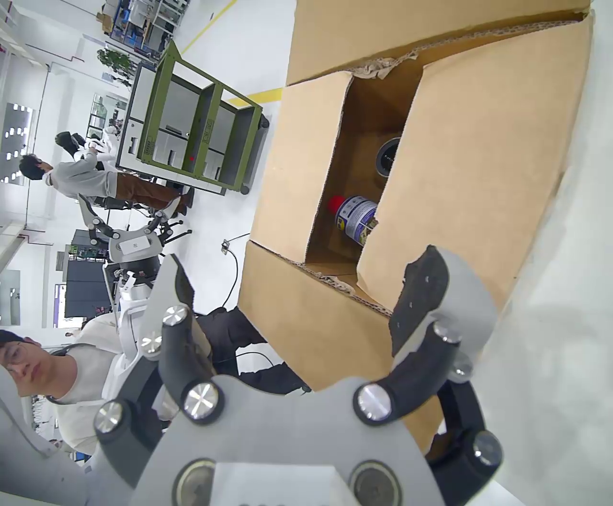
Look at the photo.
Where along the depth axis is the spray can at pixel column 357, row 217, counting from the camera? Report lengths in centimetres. About 33.3 centimetres.
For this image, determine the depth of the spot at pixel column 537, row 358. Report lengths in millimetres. Estimated at 221 millimetres.
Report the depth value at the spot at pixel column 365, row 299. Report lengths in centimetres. Its depth is about 21.3 centimetres.
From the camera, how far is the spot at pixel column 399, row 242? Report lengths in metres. 0.202 metres.
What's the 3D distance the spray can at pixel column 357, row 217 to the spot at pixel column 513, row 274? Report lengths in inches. The distance is about 8.3 inches.
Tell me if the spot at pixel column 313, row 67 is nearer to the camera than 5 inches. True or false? false
